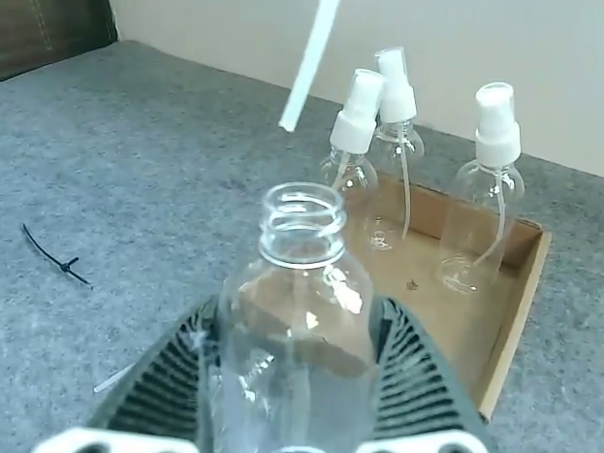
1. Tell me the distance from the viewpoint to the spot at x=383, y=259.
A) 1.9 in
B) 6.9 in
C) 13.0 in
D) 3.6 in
C) 13.0 in
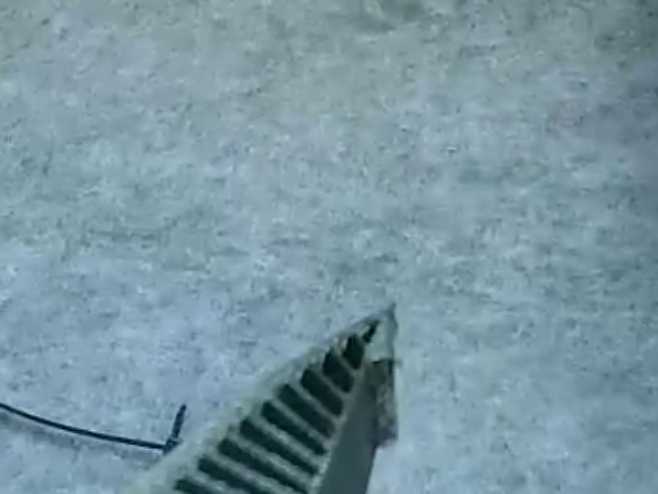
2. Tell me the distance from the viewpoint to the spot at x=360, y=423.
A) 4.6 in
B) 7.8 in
A) 4.6 in
